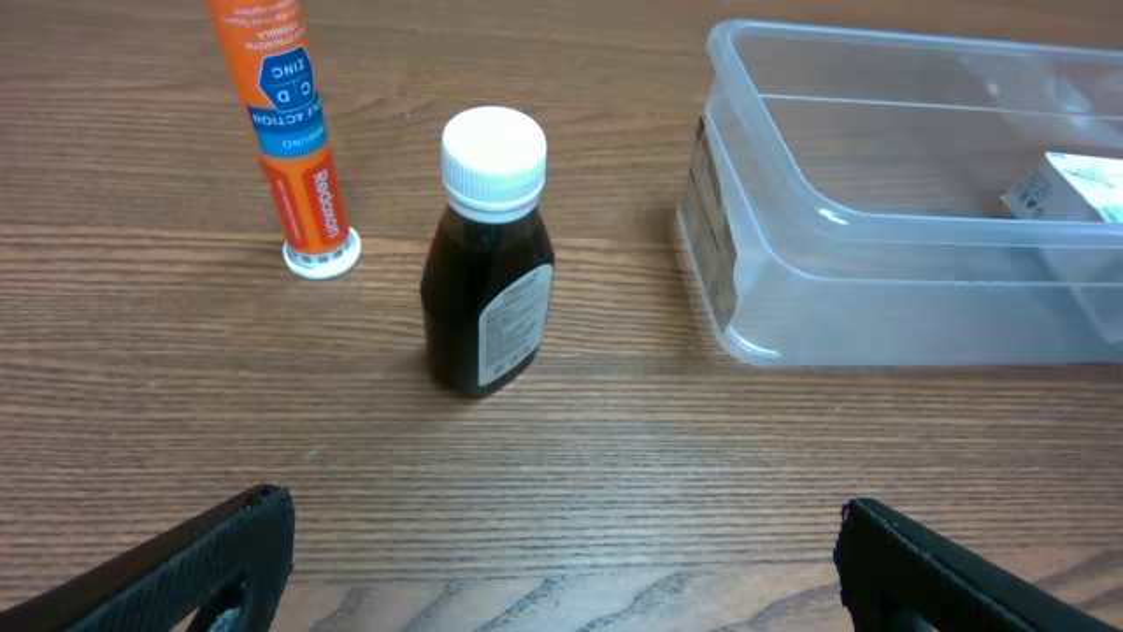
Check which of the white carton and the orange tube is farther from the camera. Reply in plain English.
The white carton is the more distant one.

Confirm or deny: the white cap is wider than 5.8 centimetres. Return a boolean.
false

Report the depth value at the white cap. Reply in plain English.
It's 15.2 centimetres away.

